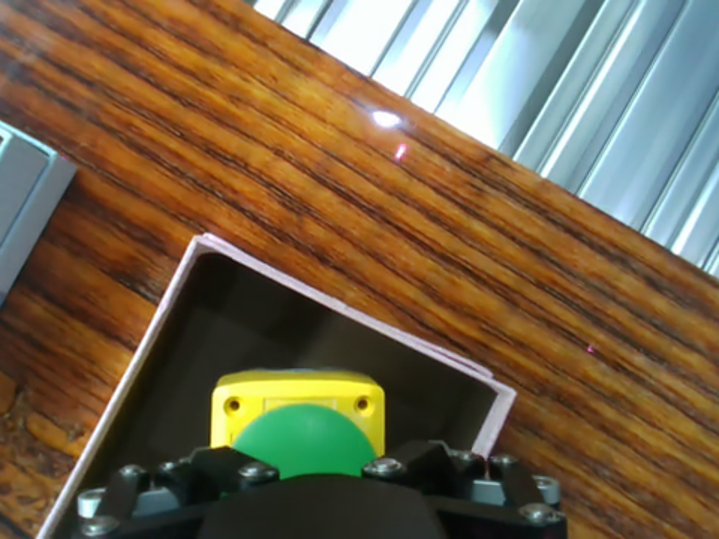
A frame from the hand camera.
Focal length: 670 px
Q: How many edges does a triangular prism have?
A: A triangular prism has nine edges.
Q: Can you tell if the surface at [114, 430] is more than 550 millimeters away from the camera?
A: nope
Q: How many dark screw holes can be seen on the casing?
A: Two holes
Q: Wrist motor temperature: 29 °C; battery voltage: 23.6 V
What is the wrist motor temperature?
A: The wrist motor temperature is 29 °C.
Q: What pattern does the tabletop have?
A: It has dark, streaky wood grain running across brown.
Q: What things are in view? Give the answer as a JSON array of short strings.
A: ["yellow box with a green dome button", "open box with a dark inside", "black gripper", "wooden surface", "ridged silver metal", "grey object at the left edge"]
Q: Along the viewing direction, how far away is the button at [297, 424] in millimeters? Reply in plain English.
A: The button at [297, 424] lies at roughly 231 millimeters from the camera.
